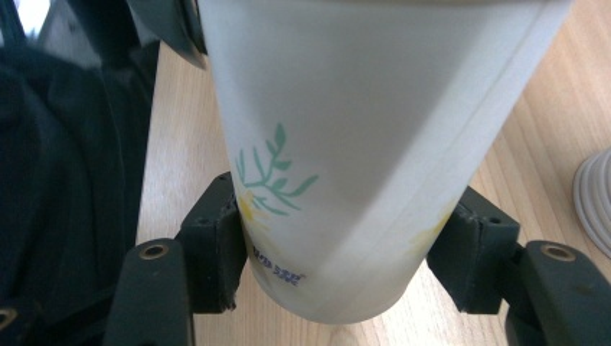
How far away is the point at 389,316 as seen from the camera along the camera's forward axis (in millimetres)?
148

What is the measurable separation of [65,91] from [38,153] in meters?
0.064

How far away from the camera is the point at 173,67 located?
20.0cm

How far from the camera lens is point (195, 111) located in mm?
188

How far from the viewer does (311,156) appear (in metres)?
0.049

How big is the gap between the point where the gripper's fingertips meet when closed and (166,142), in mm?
114

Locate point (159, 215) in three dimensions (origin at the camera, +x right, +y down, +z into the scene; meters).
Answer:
(-0.076, 0.023, 0.164)

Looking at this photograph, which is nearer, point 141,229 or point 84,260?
point 141,229

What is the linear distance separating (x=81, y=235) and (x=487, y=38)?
0.253 m

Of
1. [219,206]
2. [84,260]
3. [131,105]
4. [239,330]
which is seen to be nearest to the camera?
[219,206]

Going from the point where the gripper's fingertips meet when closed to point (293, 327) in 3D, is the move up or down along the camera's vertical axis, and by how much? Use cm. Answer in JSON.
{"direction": "down", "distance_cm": 6.6}

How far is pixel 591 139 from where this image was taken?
0.605ft

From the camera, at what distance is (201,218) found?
7.2 cm

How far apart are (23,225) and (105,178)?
55 millimetres

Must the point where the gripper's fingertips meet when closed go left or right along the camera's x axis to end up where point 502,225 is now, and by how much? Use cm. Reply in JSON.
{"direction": "right", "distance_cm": 3.4}

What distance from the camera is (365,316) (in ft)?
0.273

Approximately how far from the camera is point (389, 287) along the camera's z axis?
0.251 feet

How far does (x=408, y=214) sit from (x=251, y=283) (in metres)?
0.115

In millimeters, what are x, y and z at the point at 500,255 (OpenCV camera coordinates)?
(44, 19, 70)

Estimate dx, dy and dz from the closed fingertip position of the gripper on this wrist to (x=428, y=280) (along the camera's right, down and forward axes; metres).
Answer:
(0.052, 0.047, 0.042)

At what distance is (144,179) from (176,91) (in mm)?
59

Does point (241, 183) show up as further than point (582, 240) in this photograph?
No

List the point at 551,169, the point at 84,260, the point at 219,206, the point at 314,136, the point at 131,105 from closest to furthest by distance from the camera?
the point at 314,136 → the point at 219,206 → the point at 551,169 → the point at 84,260 → the point at 131,105

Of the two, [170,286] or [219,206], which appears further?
[219,206]

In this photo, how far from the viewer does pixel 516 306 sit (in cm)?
6.5

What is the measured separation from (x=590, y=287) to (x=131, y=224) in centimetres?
24.2

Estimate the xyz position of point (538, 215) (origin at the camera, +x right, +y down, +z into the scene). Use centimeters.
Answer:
(12.5, 2.3, 16.7)
